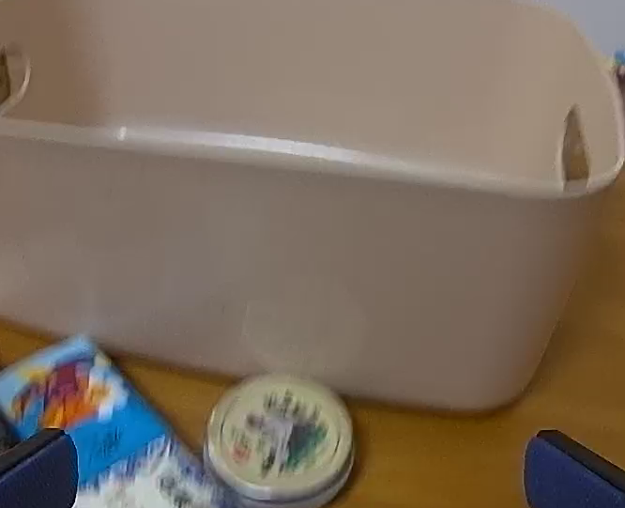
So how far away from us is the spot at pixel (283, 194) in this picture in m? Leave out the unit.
0.204

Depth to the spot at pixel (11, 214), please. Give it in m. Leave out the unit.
0.238

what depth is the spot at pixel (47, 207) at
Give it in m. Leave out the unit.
0.230

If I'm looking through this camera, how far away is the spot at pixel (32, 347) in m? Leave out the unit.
0.293

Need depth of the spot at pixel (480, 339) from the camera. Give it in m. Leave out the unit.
0.236

